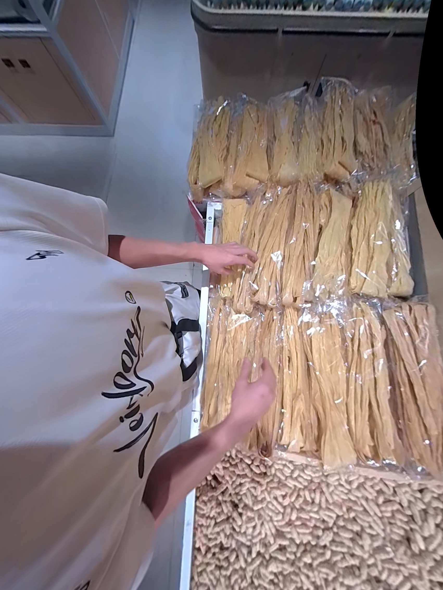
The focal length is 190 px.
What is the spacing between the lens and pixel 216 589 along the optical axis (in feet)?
1.865

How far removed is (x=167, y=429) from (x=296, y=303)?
40.1 centimetres

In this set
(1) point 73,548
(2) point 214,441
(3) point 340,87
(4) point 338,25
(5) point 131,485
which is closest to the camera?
(1) point 73,548

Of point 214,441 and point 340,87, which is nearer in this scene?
point 214,441

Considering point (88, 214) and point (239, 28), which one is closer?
point (88, 214)

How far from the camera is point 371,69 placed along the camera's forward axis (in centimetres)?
126.6

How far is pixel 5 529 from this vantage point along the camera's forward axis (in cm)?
10.9

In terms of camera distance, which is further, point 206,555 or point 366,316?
point 206,555

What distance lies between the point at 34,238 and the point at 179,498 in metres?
0.456

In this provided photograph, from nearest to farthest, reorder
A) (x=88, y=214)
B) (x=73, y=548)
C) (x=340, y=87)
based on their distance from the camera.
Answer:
(x=73, y=548) → (x=88, y=214) → (x=340, y=87)

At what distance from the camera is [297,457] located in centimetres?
45.2

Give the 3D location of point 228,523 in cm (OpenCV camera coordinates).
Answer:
(2.2, 69.1, 57.6)

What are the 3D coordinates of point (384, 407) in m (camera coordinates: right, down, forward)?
(0.359, 0.249, 0.419)

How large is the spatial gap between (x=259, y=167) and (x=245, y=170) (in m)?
0.053

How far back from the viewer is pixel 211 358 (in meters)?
0.569

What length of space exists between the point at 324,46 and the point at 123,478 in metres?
2.159

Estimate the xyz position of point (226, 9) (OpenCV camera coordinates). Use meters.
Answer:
(0.027, -1.713, 1.143)

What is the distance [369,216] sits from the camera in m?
0.532

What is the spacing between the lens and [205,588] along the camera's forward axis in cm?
58.1

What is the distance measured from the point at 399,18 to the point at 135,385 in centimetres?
215.7

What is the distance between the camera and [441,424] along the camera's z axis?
15.51 inches

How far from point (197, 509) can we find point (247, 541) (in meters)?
0.166

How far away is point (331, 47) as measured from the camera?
47.45 inches
